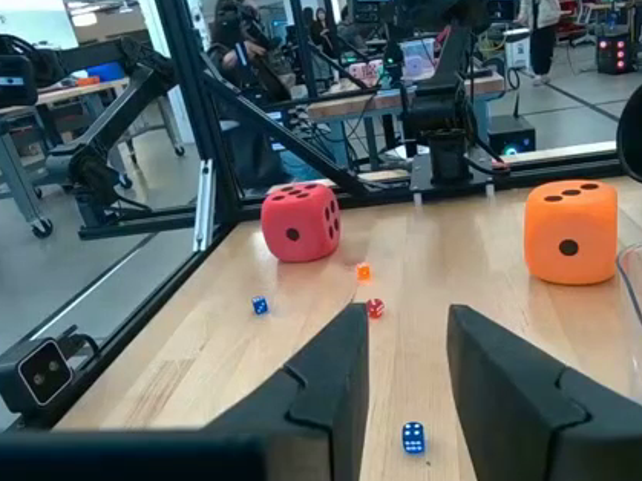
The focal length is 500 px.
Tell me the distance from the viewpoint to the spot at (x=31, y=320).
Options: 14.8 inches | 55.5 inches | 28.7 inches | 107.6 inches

107.6 inches

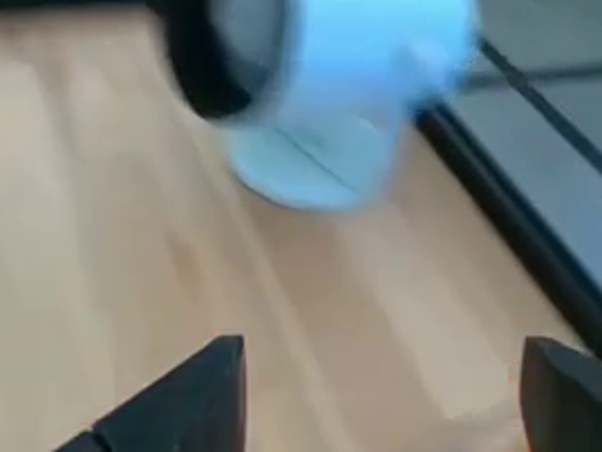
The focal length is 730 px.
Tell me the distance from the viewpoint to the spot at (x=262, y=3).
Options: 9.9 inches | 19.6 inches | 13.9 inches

13.9 inches

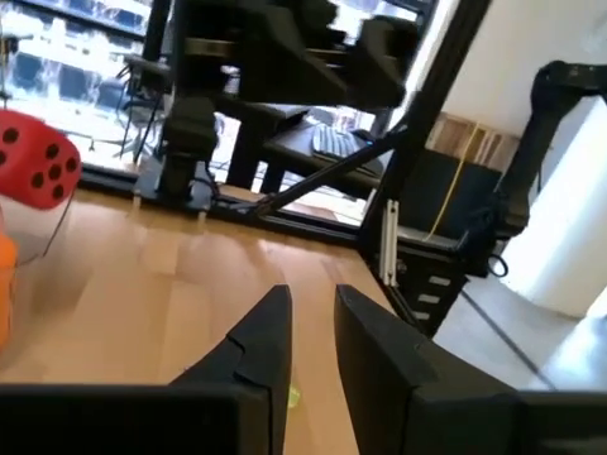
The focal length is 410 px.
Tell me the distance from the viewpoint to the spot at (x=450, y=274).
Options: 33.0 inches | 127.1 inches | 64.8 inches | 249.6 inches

33.0 inches

